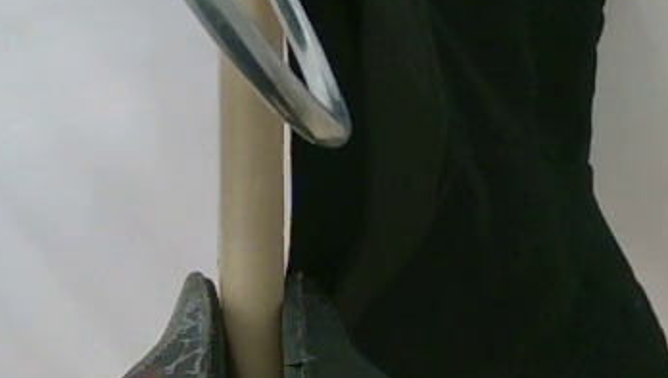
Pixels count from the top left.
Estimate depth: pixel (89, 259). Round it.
44 cm.
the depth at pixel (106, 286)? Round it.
45 cm.
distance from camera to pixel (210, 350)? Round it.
11 cm.
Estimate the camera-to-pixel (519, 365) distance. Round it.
24 cm.
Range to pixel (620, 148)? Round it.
33 cm.
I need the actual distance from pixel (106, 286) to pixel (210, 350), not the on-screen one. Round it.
37 cm.
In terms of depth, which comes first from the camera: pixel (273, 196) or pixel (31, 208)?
Pixel (273, 196).
